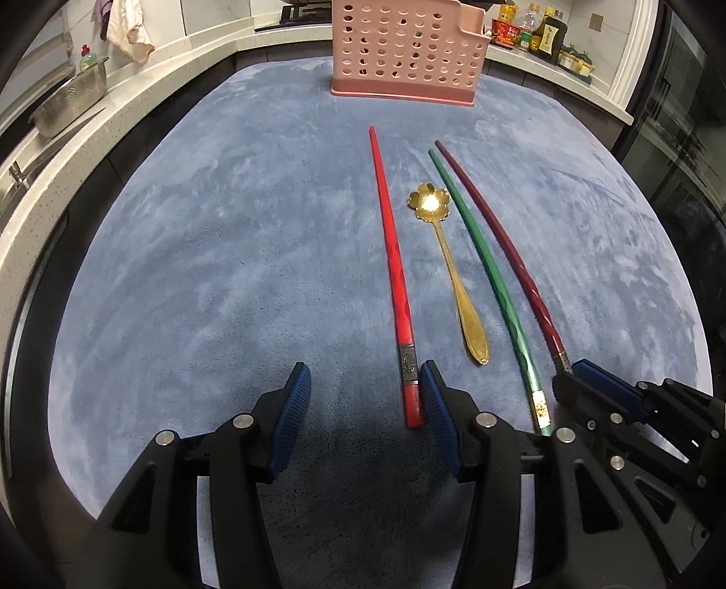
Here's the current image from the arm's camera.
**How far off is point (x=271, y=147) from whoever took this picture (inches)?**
approximately 8.4 in

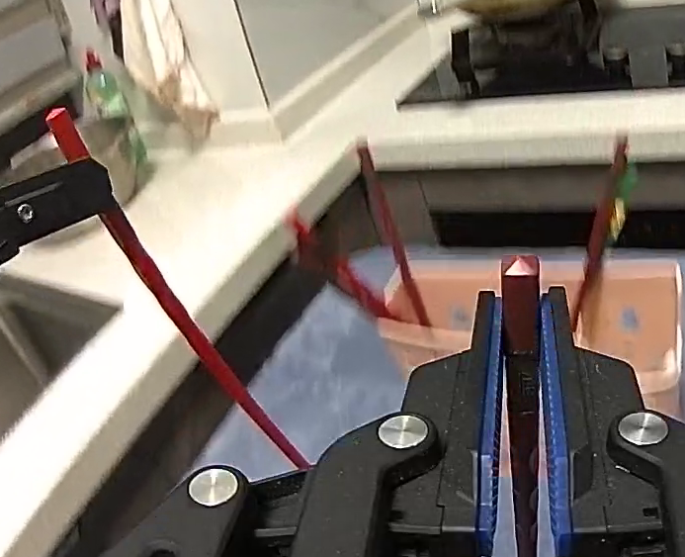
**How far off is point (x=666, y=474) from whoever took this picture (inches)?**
approximately 2.5 in

